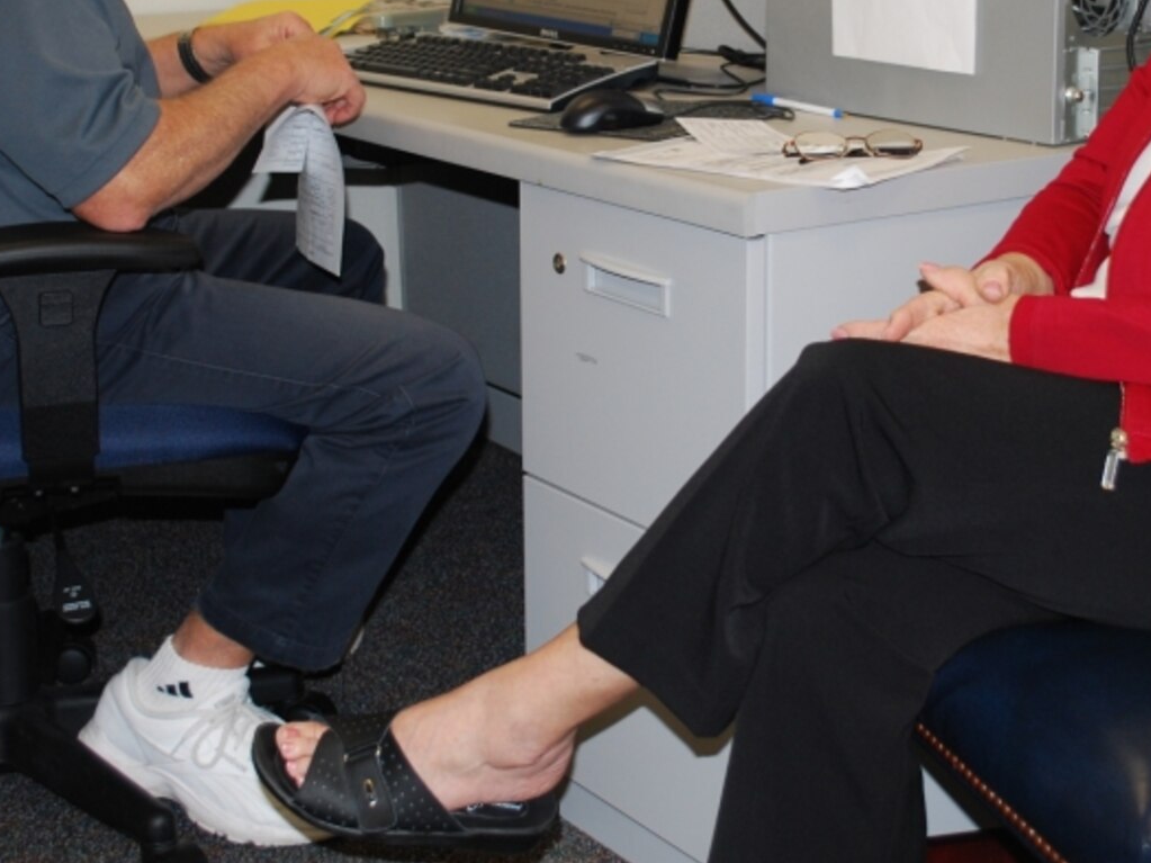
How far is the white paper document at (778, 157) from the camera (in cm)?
176.1
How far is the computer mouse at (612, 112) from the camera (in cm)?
190.3
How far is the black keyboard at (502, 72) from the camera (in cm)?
222.1
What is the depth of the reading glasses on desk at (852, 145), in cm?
177.6
